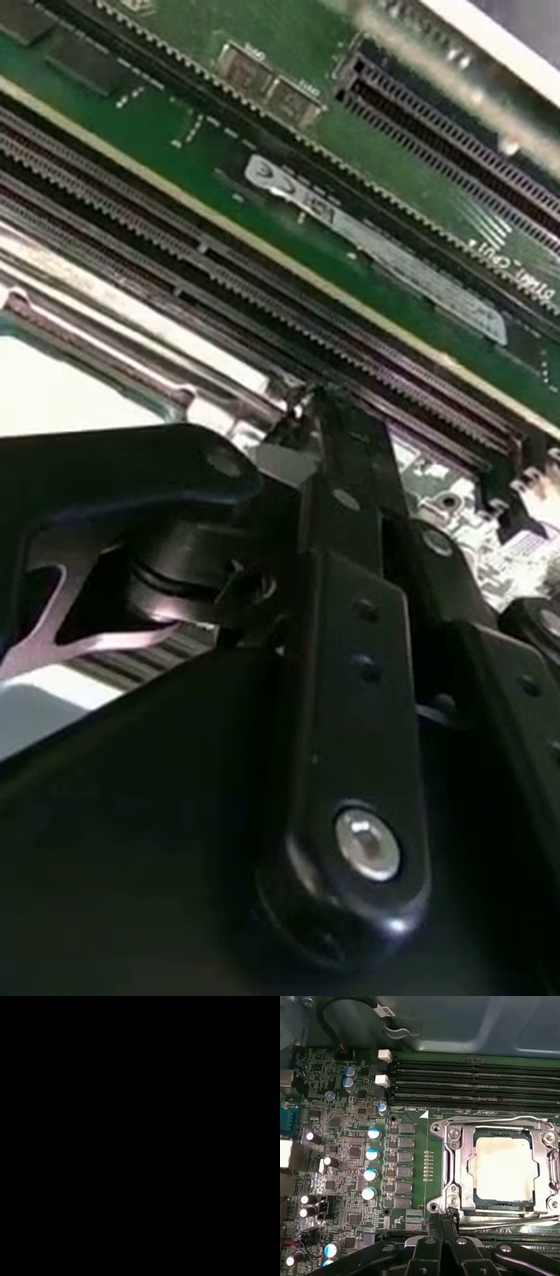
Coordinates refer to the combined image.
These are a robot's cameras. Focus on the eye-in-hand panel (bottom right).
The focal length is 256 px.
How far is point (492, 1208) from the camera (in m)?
0.17
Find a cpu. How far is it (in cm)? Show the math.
Pixel: (504, 1168)
Opposite edges: (468, 1165), (537, 1172)
Apparent span = √((537 − 468)² + (1172 − 1165)²) = 69 px
Physical span ≈ 4.9 cm
Distance from the camera = focal length × physical span ÷ apparent span = 256 × 4.9 ÷ 69 = 18.2 cm
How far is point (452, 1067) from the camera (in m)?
0.20
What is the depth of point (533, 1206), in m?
0.17
